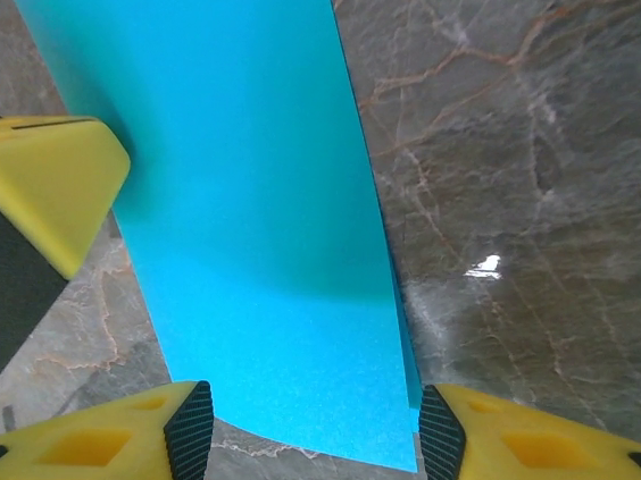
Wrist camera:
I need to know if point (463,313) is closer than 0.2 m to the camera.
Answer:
yes
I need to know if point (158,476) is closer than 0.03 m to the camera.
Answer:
no
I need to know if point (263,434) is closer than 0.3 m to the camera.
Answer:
yes
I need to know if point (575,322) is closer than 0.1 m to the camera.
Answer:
yes
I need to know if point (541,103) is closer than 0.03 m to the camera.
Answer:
no
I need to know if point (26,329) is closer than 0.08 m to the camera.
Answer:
no
